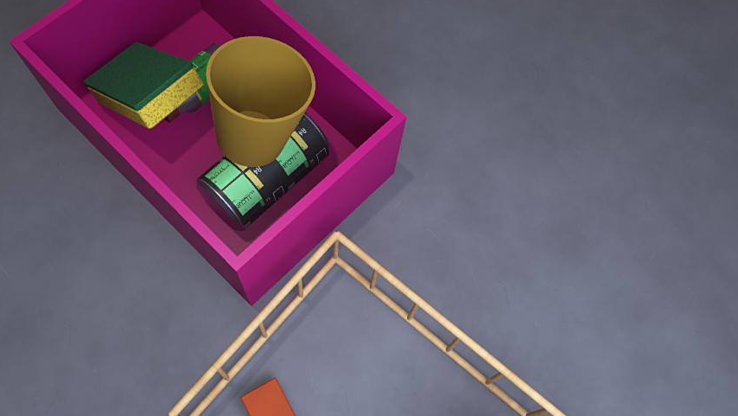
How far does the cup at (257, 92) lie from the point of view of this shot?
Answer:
62.7 centimeters
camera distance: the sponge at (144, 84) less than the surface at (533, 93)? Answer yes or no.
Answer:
yes
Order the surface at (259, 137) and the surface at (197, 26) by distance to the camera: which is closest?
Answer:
the surface at (259, 137)
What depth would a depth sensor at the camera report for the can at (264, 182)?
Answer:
63.5 centimeters
